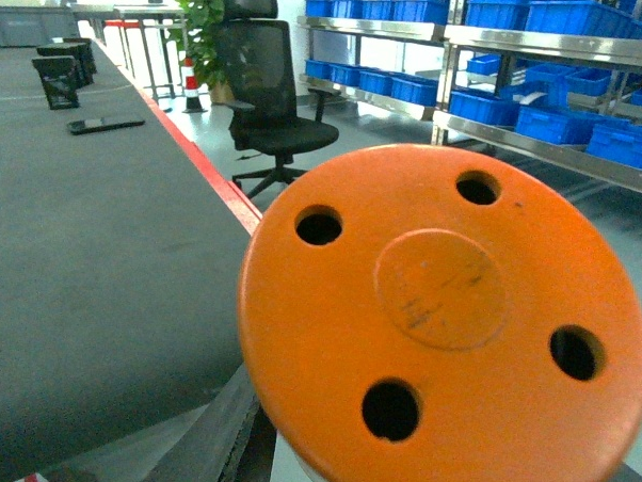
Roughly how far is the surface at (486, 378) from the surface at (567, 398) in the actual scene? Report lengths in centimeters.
roughly 1.2 cm
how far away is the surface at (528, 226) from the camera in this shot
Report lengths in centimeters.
roughly 7.9 cm
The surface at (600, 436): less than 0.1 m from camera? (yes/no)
yes
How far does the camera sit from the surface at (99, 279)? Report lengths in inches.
roughly 19.6 in
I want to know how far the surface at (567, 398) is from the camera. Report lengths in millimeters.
roughly 65 mm
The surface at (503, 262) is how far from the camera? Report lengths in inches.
roughly 3.0 in
